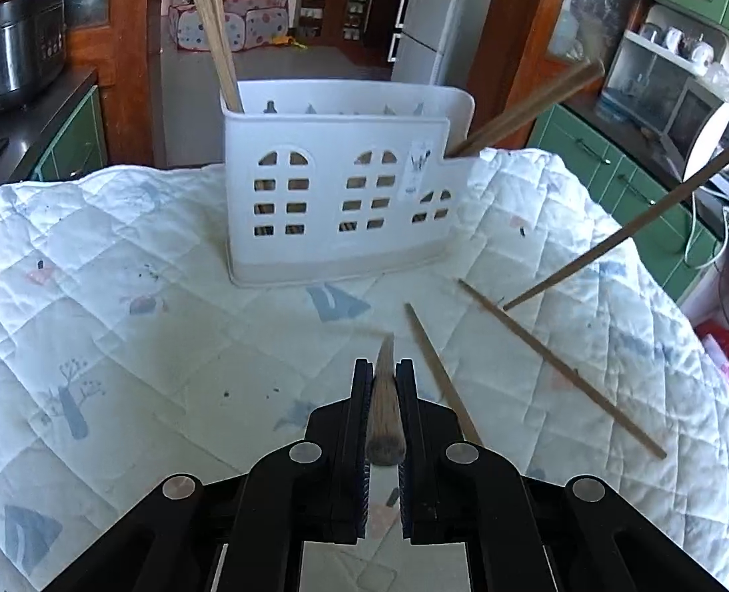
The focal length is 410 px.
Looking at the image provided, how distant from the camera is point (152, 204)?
36.1 centimetres

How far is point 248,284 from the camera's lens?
12.43 inches

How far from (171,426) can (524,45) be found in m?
1.346

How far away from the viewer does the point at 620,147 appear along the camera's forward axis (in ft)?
3.108

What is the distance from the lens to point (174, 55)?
9.815 ft

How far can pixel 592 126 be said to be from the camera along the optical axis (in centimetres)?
102.4

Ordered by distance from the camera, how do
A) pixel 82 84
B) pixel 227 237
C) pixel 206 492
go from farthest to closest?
pixel 82 84
pixel 227 237
pixel 206 492

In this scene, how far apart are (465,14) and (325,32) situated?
2642 millimetres

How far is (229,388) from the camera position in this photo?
0.254m

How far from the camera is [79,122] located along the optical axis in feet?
2.119

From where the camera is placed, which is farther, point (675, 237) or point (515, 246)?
point (675, 237)

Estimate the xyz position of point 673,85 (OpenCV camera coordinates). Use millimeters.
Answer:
(991, -663, 911)

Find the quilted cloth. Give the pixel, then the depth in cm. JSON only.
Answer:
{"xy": [82, 304], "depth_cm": 27.0}

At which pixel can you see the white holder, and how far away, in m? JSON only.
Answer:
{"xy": [342, 184], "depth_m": 0.270}

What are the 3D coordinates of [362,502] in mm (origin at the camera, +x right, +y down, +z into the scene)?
(-1, 41, 73)

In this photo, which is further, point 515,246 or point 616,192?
point 616,192

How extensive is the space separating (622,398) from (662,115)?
48.95 inches

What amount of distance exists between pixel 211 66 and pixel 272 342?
3.411 m

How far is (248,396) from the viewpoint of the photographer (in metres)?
0.252

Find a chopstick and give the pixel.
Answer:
(632, 228)
